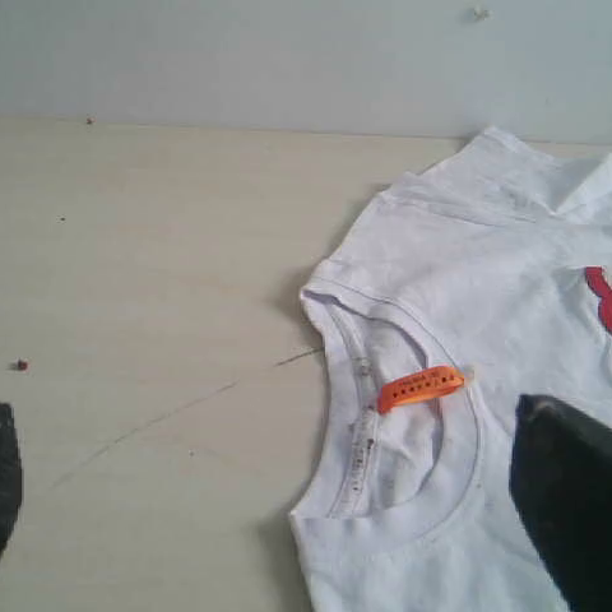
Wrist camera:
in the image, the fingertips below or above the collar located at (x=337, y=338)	below
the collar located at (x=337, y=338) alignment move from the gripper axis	0.049 m right / 0.104 m down
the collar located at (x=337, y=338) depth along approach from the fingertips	0.259 m
